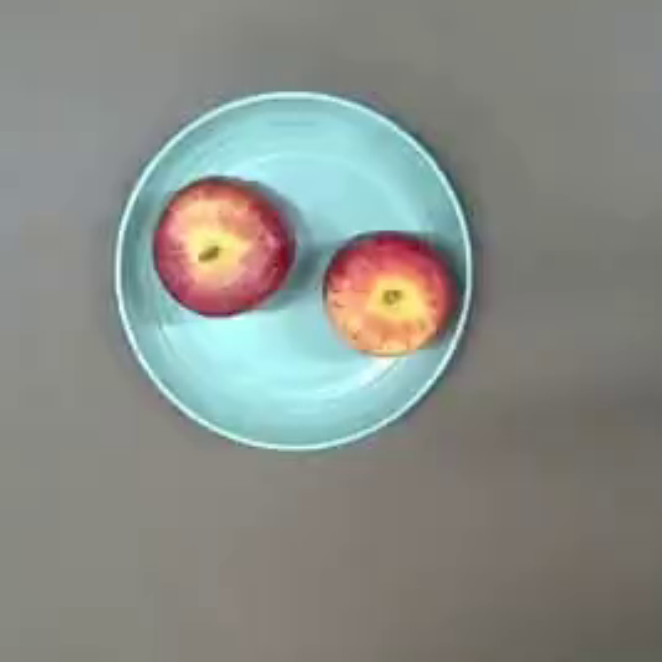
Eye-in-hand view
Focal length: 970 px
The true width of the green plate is 20.0 cm.
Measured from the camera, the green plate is 56.4 cm away.
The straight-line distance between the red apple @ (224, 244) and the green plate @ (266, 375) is 10.1 cm.
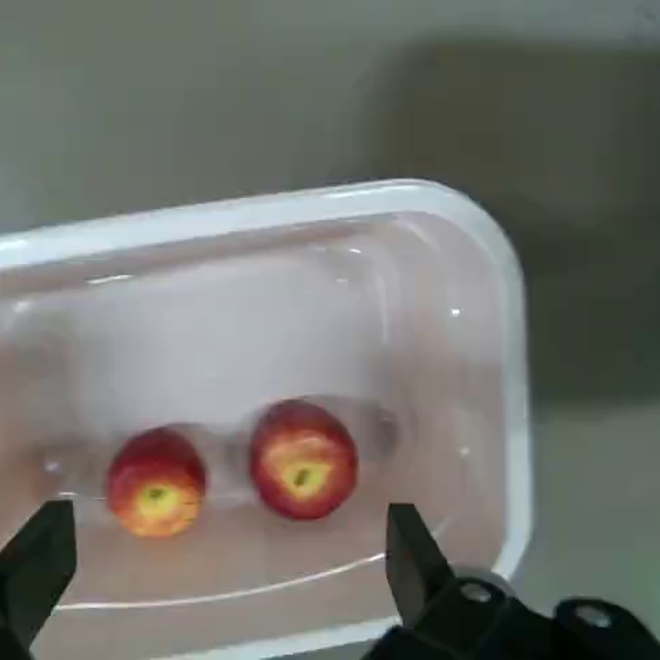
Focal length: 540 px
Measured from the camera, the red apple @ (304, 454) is 35.5 cm away.
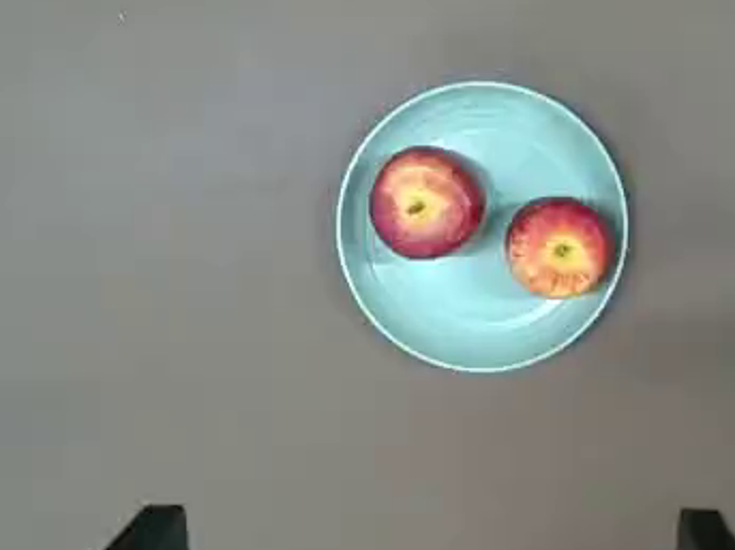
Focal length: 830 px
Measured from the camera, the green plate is 59.3 cm away.
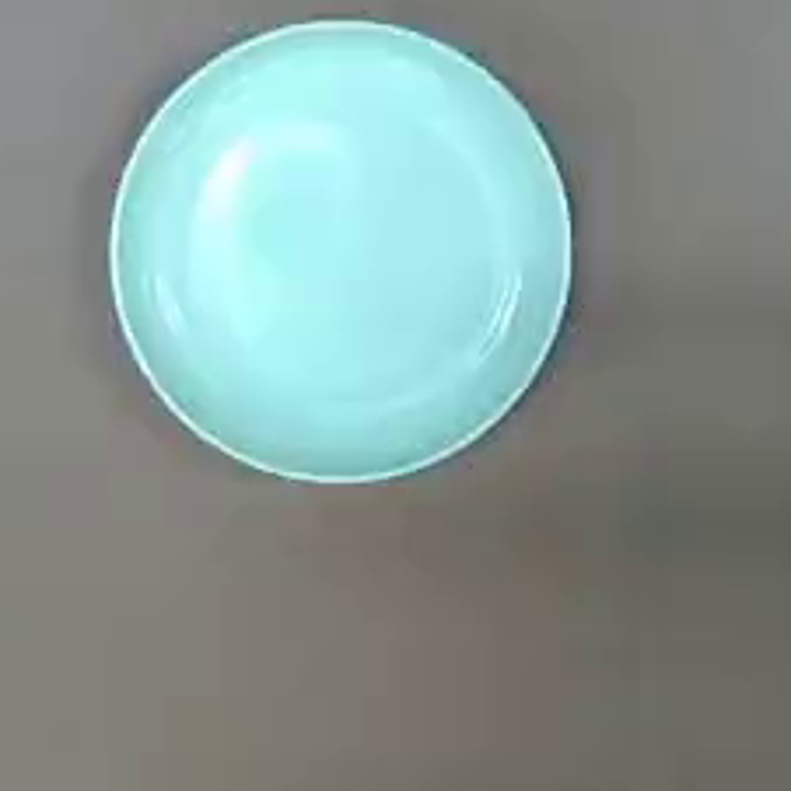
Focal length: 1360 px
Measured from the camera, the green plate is 60.2 cm away.
